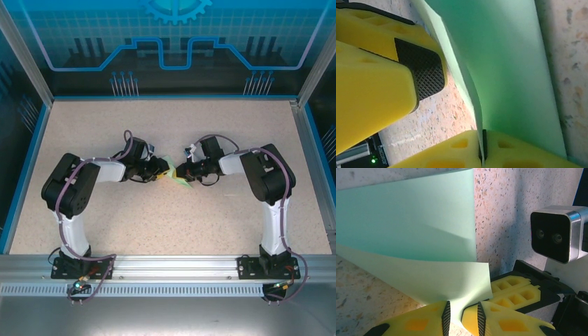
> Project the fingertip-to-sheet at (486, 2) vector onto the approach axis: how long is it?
About 1.9 centimeters.
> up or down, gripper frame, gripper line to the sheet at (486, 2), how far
Up by 4.6 centimeters.
